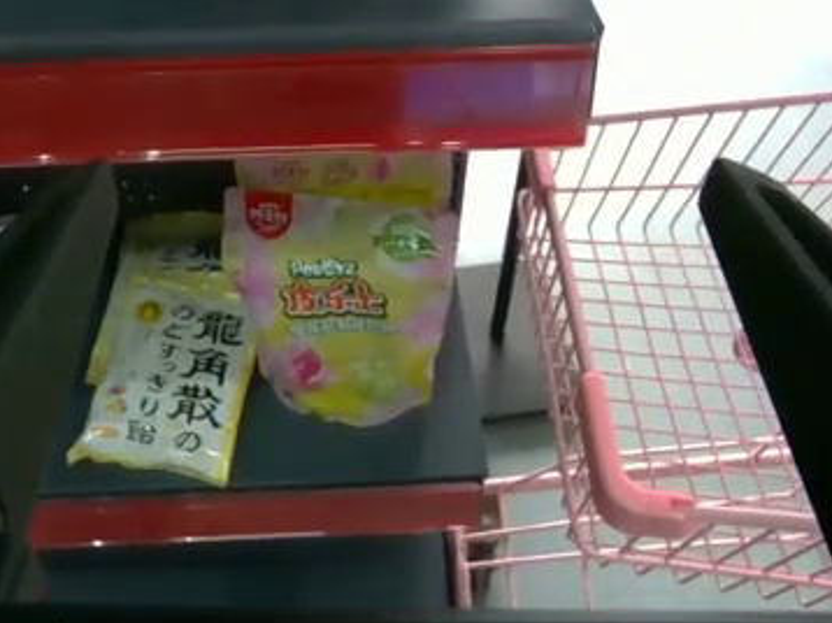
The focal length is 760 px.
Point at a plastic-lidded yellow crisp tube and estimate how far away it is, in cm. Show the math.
Pixel: (340, 261)
Endpoints: (244, 302), (444, 320)
Span in the image = sqrt((444 - 244)^2 + (320 - 302)^2) = 201 px
True span ≈ 15.0 cm
Distance = focal length * true span / span in the image = 760 * 15.0 / 201 = 56.7 cm
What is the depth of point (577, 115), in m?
0.301
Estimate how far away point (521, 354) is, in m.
1.228
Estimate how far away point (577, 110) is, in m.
0.300
